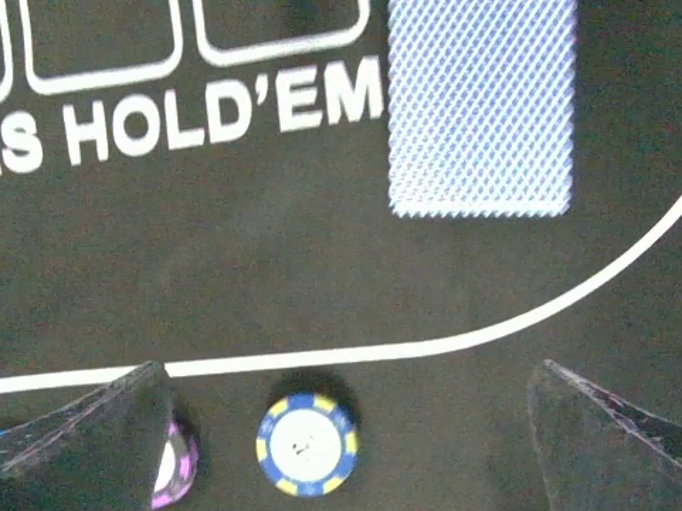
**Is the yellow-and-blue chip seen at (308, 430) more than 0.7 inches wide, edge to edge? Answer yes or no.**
yes

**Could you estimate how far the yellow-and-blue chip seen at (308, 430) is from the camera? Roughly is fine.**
approx. 9 inches

